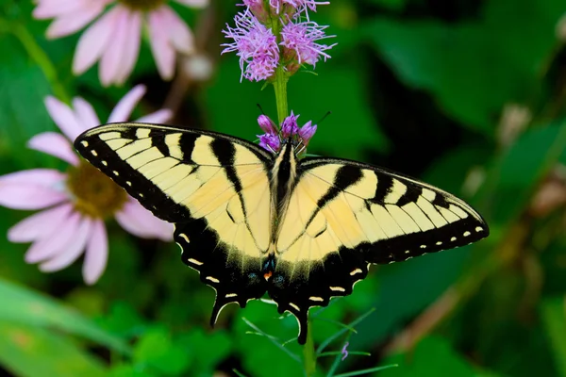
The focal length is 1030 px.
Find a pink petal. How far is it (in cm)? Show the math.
Location: (115, 49)
Endpoints: (105, 86), (125, 8)
Apparent size = sqrt((125 - 105)**2 + (86 - 8)**2) = 81 px
True size ~ 2.6 cm
Depth = focal length * true size / apparent size = 1030 * 2.6 / 81 = 33.1 cm
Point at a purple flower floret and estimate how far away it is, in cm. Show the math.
Location: (253, 47)
Endpoints: (238, 13), (267, 78)
Apparent size = sqrt((267 - 238)**2 + (78 - 13)**2) = 71 px
True size ~ 1.5 cm
Depth = focal length * true size / apparent size = 1030 * 1.5 / 71 = 21.8 cm
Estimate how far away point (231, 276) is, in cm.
24.6
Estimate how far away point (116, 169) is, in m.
0.244
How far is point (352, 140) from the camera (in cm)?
38.9
